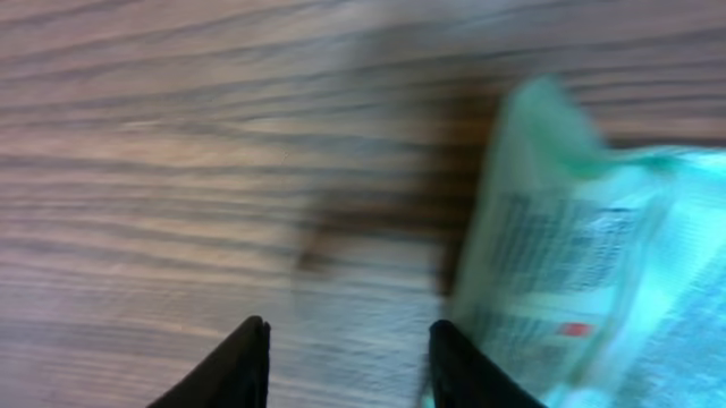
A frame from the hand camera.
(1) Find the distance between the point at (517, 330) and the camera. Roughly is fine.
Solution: 102 millimeters.
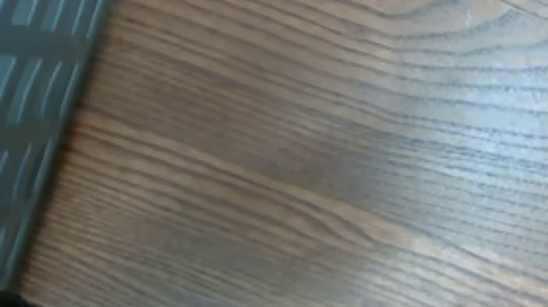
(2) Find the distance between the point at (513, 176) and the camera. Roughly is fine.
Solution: 314 millimeters.
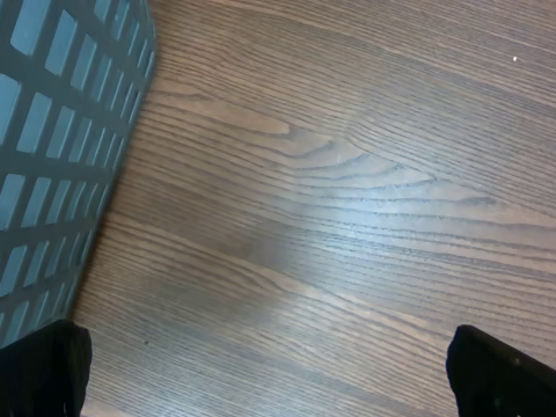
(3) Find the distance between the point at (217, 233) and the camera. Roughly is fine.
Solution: 323 millimeters.
